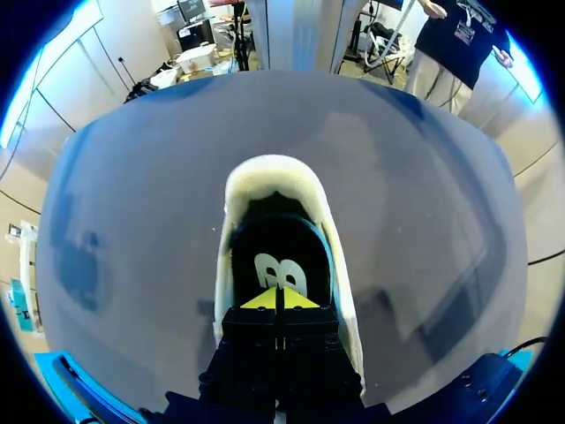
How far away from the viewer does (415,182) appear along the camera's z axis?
0.20m

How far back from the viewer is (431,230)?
18.5cm

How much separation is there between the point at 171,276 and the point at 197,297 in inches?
1.51

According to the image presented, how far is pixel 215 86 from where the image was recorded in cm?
26.2

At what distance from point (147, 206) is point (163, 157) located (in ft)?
0.24

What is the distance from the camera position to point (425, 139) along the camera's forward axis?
0.23 meters

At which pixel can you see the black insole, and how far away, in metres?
(278, 256), 0.103 metres

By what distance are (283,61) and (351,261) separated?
0.66 m

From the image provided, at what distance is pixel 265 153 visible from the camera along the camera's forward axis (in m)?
0.21

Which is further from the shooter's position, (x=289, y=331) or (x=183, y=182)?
(x=183, y=182)

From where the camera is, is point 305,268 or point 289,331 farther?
point 305,268

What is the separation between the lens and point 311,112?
0.775 ft

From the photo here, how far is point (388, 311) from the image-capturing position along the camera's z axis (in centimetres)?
16.1

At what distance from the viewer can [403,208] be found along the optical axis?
19.4 cm

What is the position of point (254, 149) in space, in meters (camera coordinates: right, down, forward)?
(-0.032, -0.081, 0.217)

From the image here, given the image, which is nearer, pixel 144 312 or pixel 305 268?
pixel 305 268

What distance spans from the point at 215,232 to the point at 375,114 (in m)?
0.29

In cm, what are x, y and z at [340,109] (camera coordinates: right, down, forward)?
(9.0, -16.3, 24.0)
